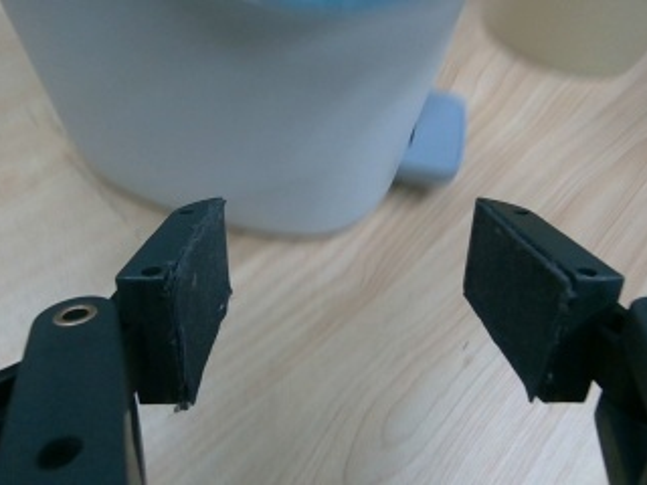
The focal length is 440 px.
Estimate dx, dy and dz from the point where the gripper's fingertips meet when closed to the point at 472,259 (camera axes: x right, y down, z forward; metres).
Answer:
(0.030, 0.002, 0.003)

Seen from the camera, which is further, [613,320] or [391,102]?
[391,102]

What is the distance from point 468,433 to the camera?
0.179m

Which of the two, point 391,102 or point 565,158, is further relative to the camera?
point 565,158

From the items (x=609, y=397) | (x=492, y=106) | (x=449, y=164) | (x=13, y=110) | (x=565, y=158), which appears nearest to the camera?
(x=609, y=397)

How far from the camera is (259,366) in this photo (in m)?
0.187

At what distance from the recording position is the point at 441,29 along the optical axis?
154 millimetres

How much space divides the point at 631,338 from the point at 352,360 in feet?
0.438

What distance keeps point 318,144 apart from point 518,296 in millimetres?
106

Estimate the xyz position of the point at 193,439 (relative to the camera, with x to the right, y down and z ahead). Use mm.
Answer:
(-50, 76, 168)

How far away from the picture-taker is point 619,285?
7.4 centimetres

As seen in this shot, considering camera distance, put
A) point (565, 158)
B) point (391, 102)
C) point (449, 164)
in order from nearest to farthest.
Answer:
1. point (391, 102)
2. point (449, 164)
3. point (565, 158)

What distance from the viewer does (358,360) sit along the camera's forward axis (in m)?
0.193

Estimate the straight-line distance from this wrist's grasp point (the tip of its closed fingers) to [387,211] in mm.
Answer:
137

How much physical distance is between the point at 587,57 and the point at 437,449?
0.314 metres

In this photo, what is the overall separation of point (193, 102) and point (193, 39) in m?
0.027

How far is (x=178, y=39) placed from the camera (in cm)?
13.9

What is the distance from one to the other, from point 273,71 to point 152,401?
10.7cm

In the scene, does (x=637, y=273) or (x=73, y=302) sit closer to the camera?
(x=73, y=302)

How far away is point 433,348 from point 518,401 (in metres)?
0.041

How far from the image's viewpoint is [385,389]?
0.187 meters

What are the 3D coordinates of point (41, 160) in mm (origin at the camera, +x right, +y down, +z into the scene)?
(-155, -45, 238)

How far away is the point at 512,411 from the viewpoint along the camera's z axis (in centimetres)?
18.6

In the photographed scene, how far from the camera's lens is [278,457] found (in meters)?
0.167

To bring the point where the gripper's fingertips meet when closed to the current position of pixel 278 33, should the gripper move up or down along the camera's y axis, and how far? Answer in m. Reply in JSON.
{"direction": "up", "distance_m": 0.065}

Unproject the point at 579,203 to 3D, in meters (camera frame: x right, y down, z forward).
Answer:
(0.154, -0.024, 0.265)

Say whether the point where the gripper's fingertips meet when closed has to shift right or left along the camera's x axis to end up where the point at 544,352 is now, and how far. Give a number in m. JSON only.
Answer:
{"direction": "right", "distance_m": 0.032}
